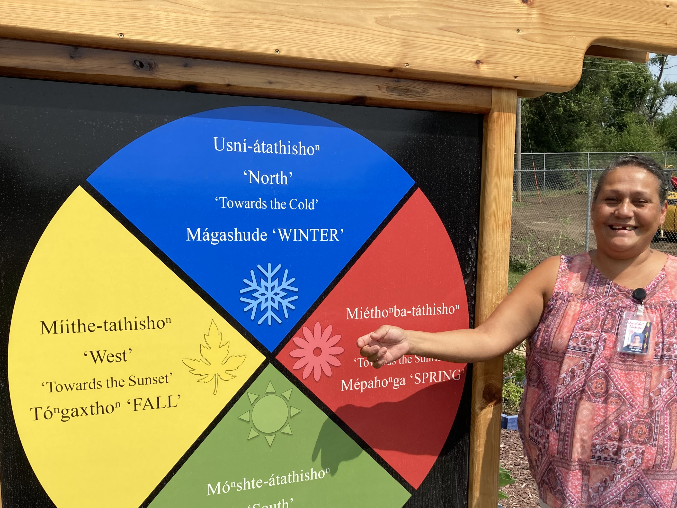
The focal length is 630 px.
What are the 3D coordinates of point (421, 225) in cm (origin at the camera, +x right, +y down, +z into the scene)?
(25, -8, 187)

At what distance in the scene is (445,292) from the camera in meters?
1.92

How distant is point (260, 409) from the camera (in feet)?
5.49

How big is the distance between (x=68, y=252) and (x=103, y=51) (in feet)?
1.55

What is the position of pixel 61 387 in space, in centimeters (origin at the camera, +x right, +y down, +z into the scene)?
(-65, 32, 147)

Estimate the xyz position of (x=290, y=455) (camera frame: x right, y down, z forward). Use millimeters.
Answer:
(-132, 553, 1721)

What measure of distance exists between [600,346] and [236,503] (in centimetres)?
108

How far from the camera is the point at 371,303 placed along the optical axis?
5.92 ft

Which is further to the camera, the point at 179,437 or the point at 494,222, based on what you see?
the point at 494,222

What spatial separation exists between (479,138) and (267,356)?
3.06ft

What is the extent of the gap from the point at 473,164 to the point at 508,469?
8.17ft

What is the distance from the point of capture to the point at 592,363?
1.74 metres

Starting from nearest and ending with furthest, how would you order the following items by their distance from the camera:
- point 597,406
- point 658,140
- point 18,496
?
point 18,496, point 597,406, point 658,140

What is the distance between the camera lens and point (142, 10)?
1422 mm

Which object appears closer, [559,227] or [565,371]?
[565,371]

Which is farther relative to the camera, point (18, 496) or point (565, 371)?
point (565, 371)

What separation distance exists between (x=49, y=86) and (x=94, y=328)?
572 mm

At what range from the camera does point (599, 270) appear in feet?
6.03

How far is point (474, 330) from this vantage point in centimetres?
184

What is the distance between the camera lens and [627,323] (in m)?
1.74

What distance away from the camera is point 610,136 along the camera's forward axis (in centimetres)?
3867

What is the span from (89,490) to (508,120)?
1.57 m

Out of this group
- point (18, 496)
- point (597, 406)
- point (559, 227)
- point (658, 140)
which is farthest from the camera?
point (658, 140)
